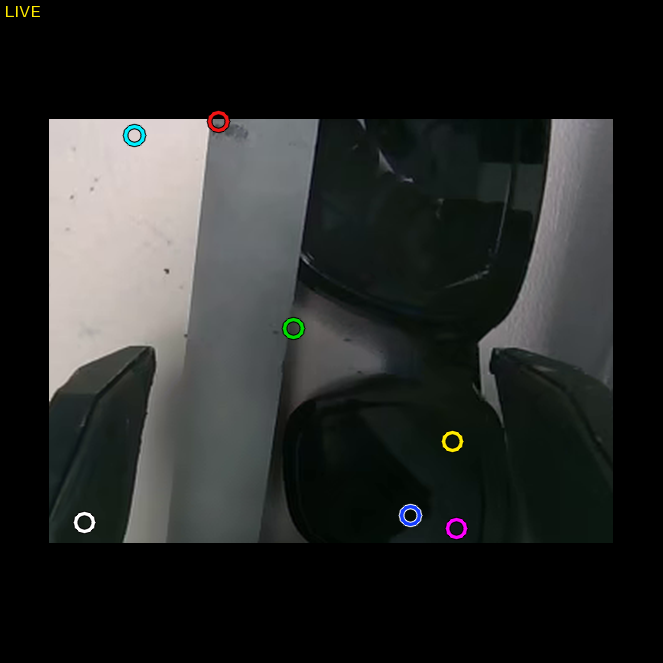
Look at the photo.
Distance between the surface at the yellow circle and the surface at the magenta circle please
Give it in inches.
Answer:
0.9 inches
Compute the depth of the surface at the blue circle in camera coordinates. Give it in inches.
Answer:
6.2 inches
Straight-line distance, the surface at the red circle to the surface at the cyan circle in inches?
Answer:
1.1 inches
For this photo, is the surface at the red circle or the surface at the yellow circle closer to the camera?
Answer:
the surface at the red circle
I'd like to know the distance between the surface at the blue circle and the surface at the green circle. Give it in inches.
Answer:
2.1 inches
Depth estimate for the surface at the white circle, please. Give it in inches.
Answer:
3.3 inches
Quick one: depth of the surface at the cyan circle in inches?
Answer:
5.7 inches
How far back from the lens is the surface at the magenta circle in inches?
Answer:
6.2 inches
